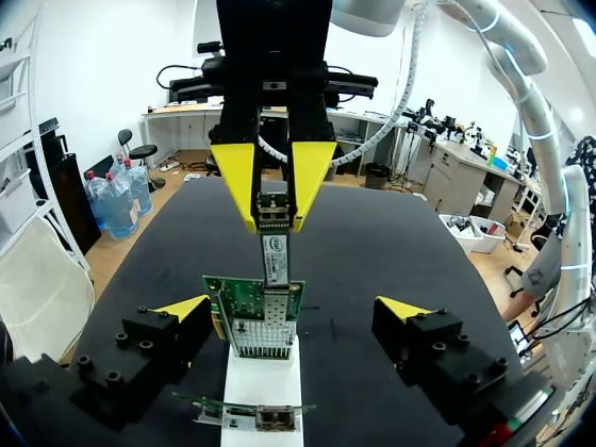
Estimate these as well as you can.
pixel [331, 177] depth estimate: 2.43 m
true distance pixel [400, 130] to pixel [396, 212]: 2.15 m
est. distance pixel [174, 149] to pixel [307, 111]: 3.35 m
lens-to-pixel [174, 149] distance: 2.77 m
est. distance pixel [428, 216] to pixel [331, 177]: 1.97 m
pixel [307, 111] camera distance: 0.13 m
